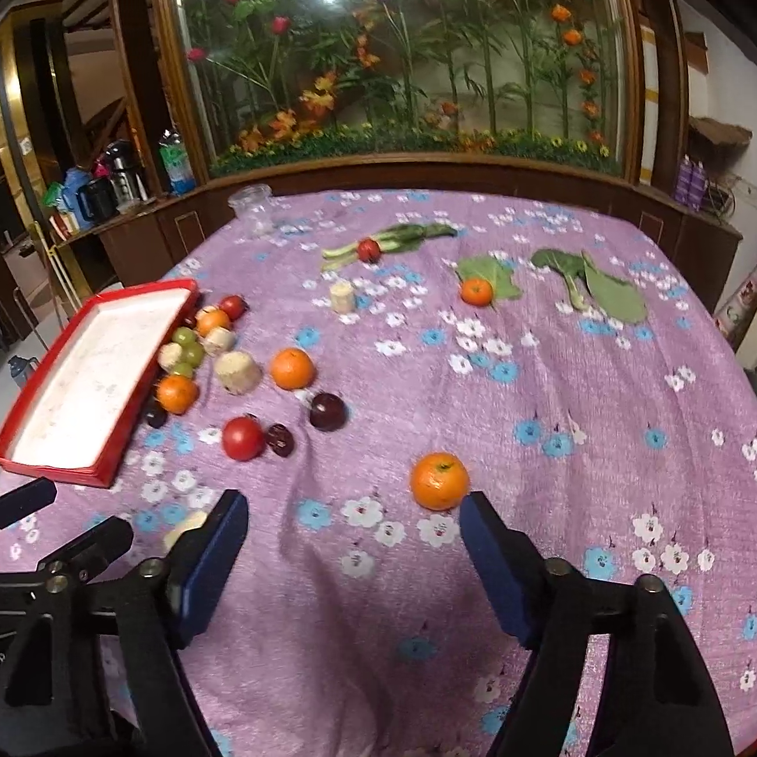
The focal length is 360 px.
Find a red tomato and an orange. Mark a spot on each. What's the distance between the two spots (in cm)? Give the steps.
Red tomato: pixel (244, 437), depth ≈ 24.7 cm
Orange: pixel (438, 477), depth ≈ 20.3 cm
Offset across the image ≈ 12.8 cm
Depth offset = 24.7 − 20.3 = 4.4 cm
Total distance = √(offset across the image² + depth offset²) = √(12.8² + 4.4²) = 13.5 cm
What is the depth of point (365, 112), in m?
1.040
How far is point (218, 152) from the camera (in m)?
1.218
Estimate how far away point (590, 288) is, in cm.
35.3
